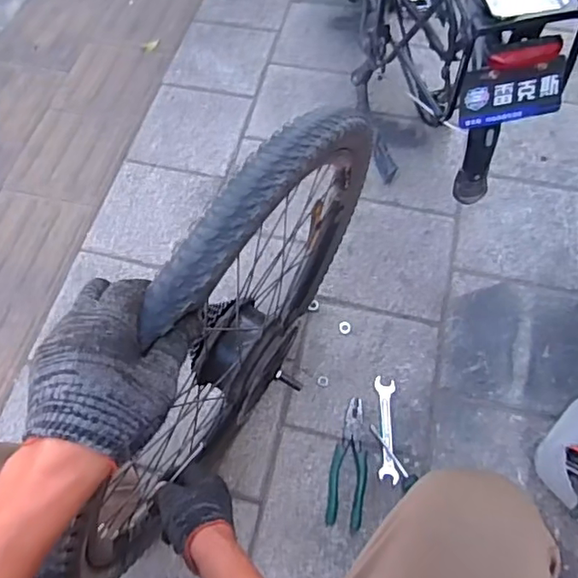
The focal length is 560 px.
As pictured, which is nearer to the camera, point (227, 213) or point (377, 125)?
point (227, 213)

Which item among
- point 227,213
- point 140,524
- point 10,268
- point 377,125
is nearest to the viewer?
point 227,213

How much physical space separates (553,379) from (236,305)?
633 mm

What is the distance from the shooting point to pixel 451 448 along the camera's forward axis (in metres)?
0.979

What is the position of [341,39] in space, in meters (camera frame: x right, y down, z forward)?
(0.134, -0.650, 1.417)

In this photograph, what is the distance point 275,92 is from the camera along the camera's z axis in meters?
1.333

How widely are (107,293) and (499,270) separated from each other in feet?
2.962

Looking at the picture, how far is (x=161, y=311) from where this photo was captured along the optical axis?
405mm

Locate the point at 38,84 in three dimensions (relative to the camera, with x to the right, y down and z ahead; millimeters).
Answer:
(-637, -522, 1354)

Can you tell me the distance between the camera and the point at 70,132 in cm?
128.0

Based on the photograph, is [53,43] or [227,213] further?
[53,43]

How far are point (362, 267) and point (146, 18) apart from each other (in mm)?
926

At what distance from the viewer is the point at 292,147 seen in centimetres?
47.5

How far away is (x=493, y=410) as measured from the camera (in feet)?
3.299

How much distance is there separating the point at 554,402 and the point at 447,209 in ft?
1.373

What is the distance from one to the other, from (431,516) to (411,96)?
1.016 meters

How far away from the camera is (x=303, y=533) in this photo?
0.916 metres

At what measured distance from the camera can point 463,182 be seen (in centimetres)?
98.7

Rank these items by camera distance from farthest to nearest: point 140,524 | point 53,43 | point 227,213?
point 53,43
point 140,524
point 227,213

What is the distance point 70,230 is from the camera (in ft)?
3.801

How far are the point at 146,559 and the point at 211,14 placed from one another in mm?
1290

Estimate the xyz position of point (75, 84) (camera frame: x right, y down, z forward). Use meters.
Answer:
(-0.543, -0.523, 1.356)

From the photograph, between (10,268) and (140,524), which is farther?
(10,268)
